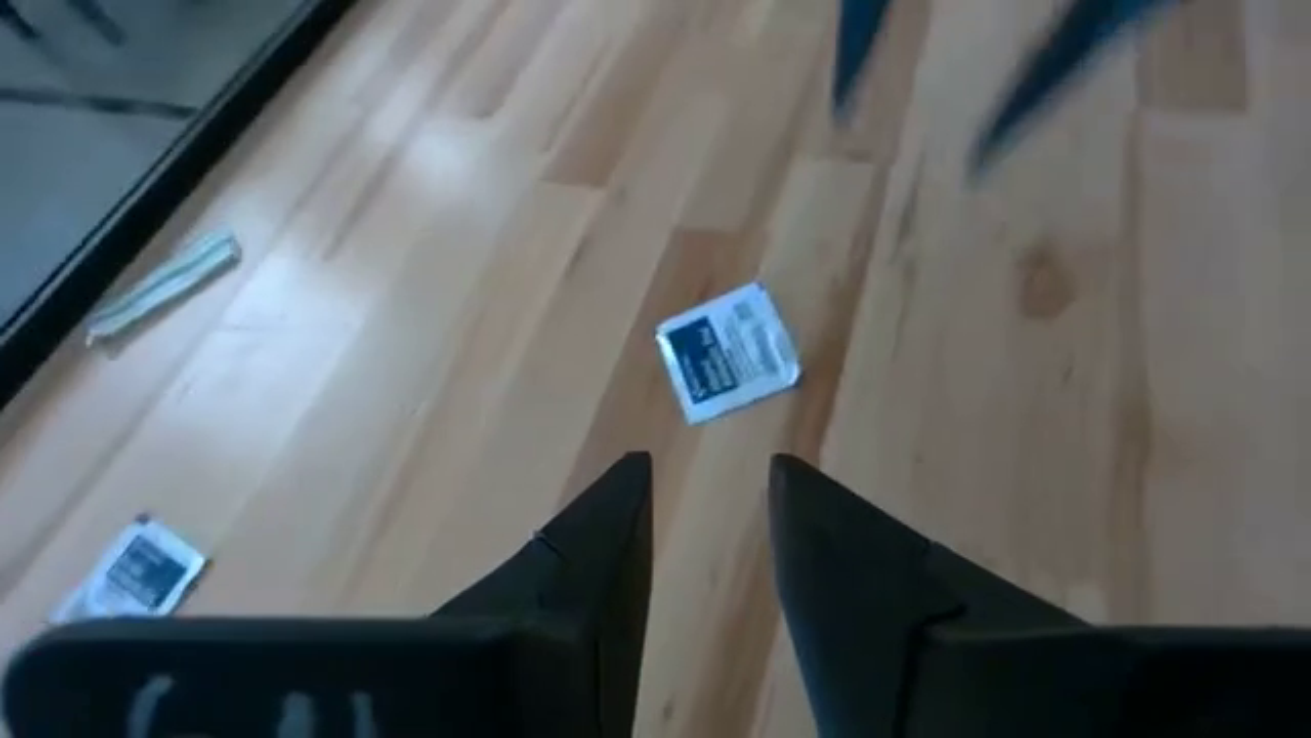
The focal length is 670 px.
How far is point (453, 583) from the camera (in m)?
0.239
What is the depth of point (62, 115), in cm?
244.6
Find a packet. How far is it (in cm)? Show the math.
Pixel: (728, 355)
Opposite edges: (670, 377), (787, 328)
Size in pixels = sqrt((787 - 670)^2 + (377 - 328)^2) = 127 px
True size: about 5.0 cm
Depth = focal length * true size / size in pixels = 670 * 5.0 / 127 = 26.4 cm
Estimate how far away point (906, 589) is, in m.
0.064
